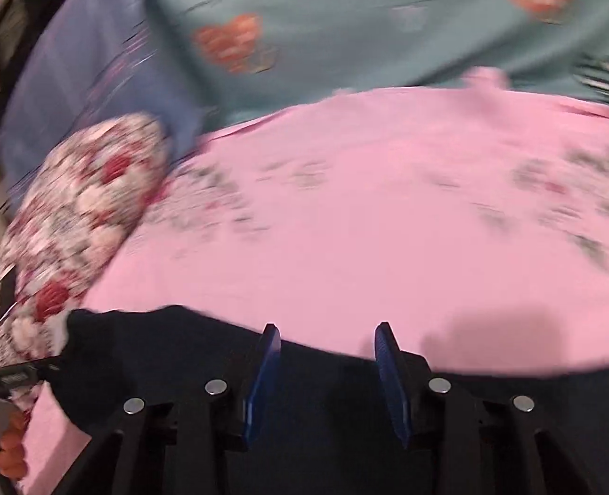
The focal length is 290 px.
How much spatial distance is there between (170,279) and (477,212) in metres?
0.35

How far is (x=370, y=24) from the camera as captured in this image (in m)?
0.38

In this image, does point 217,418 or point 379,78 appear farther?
point 379,78

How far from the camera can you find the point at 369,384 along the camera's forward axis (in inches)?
6.69

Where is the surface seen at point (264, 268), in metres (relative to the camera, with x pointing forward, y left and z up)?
(0.292, 0.040, -0.020)

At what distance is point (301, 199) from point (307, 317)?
156mm

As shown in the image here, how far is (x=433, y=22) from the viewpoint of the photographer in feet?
1.12

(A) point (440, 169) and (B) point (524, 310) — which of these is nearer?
(B) point (524, 310)

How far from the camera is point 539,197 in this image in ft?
0.74

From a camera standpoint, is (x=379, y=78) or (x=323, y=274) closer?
(x=323, y=274)

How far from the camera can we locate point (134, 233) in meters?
0.45

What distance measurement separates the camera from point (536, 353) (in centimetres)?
14.3

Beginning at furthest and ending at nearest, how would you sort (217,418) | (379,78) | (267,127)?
1. (267,127)
2. (379,78)
3. (217,418)

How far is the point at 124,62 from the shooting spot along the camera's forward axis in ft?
1.52

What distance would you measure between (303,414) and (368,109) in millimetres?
431

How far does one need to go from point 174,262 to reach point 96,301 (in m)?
0.17

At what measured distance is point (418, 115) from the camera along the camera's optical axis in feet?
1.21

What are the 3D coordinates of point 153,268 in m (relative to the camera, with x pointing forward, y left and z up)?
(0.362, 0.209, -0.027)

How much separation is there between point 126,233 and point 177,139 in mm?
210

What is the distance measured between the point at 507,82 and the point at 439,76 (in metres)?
0.13

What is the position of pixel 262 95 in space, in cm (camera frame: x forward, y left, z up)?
(54.3, 9.3, 31.6)

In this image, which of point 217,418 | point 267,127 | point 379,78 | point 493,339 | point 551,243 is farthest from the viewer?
point 267,127

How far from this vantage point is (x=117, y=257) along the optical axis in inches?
16.84
